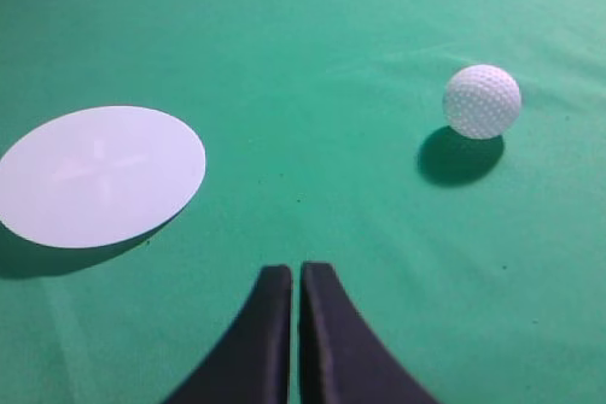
1 in: is the white dimpled ball wider than that? yes
Tell me how far into the scene the white dimpled ball sits, measured from the camera. Measure in inches. A rough figure will do. approximately 12 in
How far off is the white round plate seen at (98, 176) from the white dimpled ball seen at (482, 101)? Measure in inches. A rough figure will do. approximately 9 in
How far is the white round plate from me, looking through this camera? Measure in inches. A rough figure will do. approximately 14 in
